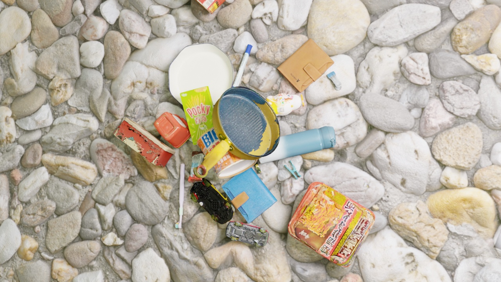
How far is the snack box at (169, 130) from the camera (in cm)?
105.3
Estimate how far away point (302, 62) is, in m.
1.021
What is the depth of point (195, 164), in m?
1.033
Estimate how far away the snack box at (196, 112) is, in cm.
103.7
